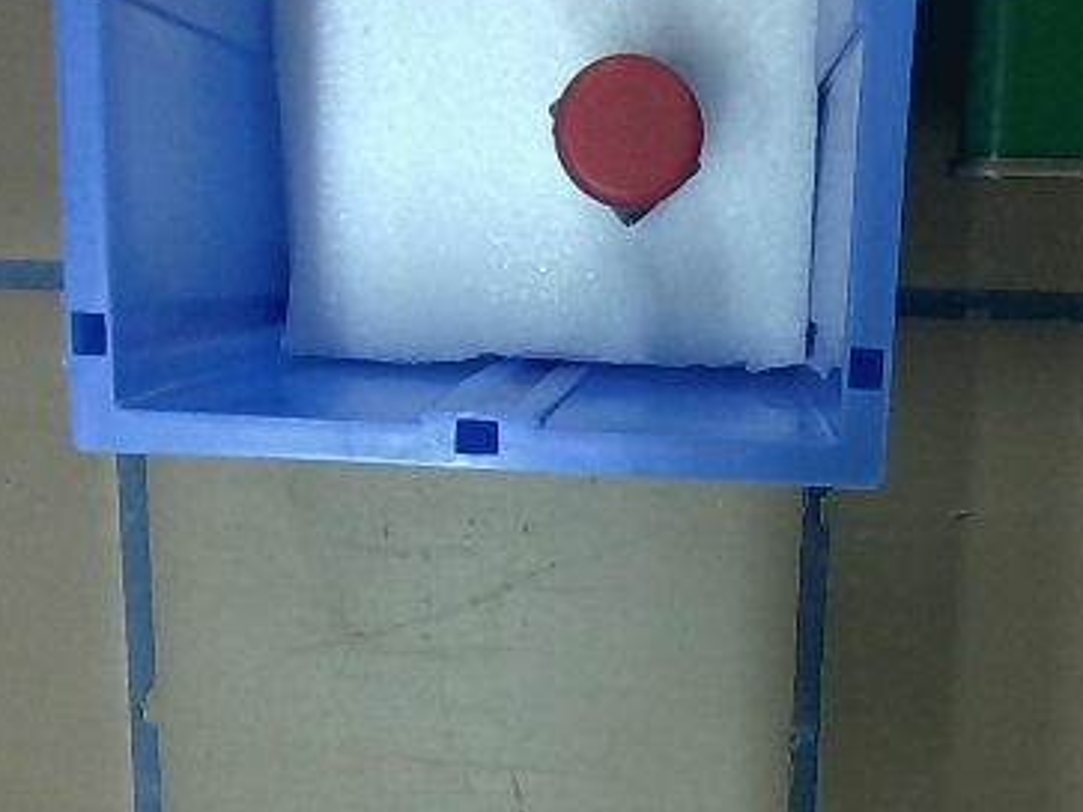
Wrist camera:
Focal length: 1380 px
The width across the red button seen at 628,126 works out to 1.5 inches.
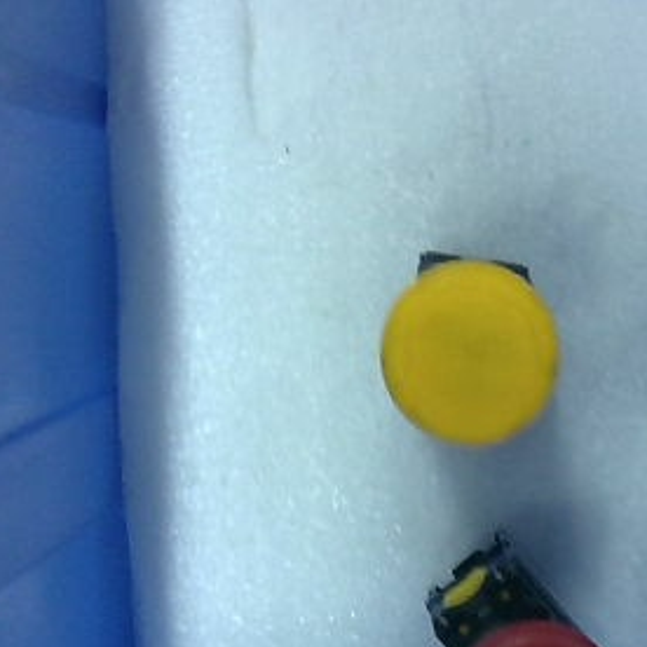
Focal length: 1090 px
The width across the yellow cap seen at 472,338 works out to 1.5 inches.
